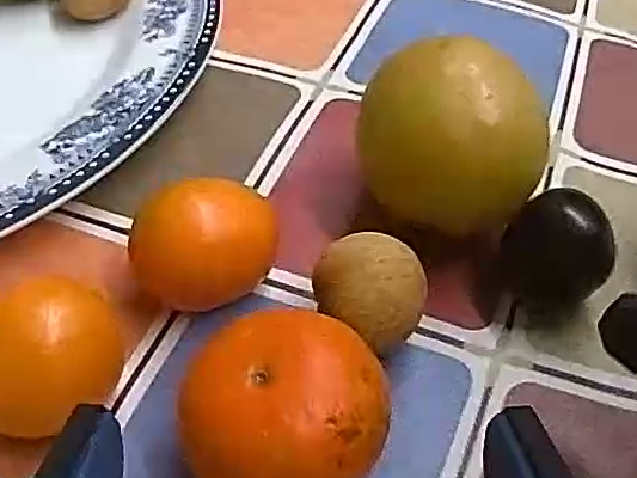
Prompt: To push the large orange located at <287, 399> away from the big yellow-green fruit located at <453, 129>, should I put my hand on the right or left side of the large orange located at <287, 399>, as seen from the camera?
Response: Right.

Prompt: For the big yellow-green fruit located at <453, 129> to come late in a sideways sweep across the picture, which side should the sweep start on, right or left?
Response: Left.

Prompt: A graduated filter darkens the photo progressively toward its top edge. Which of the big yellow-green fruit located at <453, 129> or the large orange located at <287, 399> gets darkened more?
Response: The big yellow-green fruit.

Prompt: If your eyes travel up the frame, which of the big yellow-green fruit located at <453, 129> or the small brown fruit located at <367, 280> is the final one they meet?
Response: The big yellow-green fruit.

